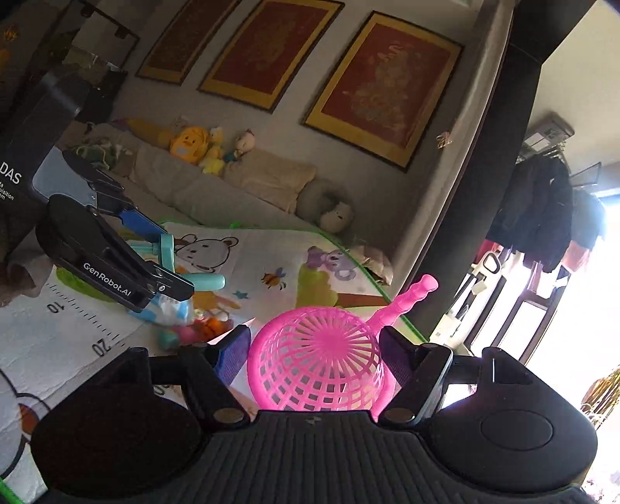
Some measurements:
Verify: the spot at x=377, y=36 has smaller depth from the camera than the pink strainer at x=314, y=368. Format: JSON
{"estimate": false}
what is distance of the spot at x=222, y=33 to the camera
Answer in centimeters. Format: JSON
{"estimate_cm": 167.3}
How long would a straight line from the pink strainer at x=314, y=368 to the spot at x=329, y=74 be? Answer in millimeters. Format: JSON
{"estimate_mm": 1908}
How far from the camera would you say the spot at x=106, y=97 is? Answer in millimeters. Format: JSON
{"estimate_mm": 1789}
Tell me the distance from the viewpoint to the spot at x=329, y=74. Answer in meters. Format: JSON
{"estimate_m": 1.566}
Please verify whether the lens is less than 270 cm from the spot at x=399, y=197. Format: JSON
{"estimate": true}
